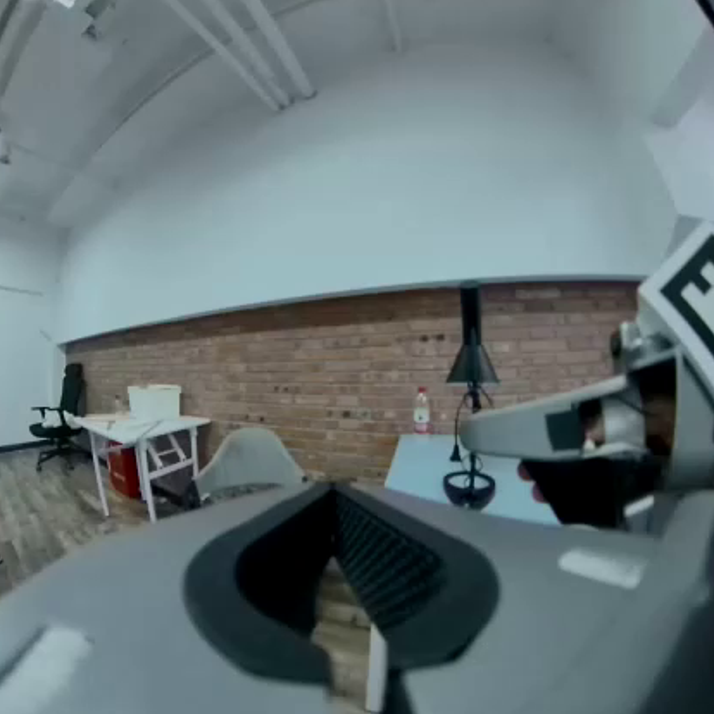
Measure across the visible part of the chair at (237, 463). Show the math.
Physical size ≈ 40.9 cm
Edge pixels: (202, 470), (289, 453)
Size in pixels = √((289 - 202)² + (470 - 453)²) = 89 px
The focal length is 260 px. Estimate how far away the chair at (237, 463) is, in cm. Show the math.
Distance = focal length · physical size / size in pixels = 260 · 40.9 / 89 = 119.5 cm
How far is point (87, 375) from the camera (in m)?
2.434
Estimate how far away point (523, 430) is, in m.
0.114
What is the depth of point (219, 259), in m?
1.429
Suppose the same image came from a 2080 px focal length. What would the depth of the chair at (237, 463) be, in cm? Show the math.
Distance = focal length · physical size / size in pixels = 2080 · 40.9 / 89 = 955.9 cm
